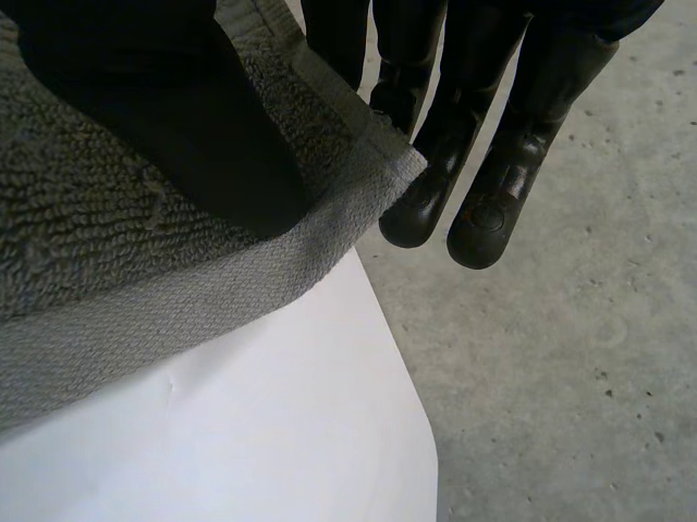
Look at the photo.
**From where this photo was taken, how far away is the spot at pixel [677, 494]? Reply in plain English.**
489 millimetres or so.

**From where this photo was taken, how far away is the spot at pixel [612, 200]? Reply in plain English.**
It's 447 millimetres away.

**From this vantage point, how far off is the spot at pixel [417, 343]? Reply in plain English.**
Looks like 526 millimetres.

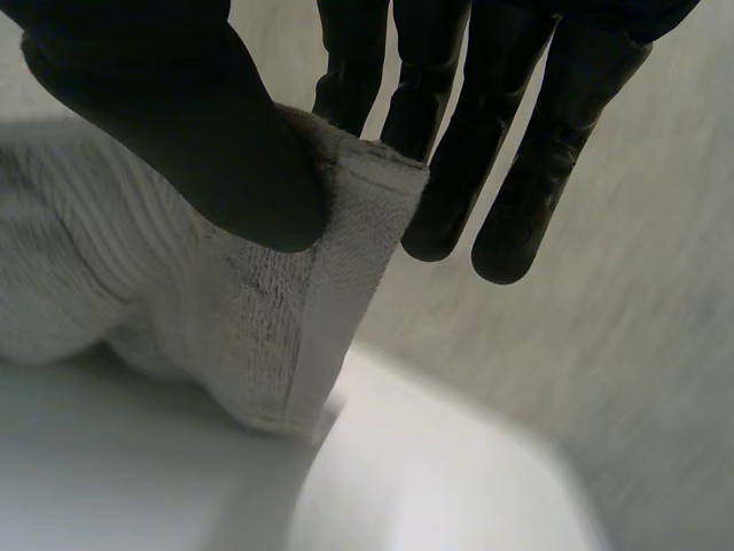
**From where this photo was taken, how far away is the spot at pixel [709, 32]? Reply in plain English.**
524 millimetres or so.

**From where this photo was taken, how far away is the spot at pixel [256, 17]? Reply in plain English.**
It's 620 millimetres away.

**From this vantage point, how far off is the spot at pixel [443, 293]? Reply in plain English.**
Looks like 622 millimetres.

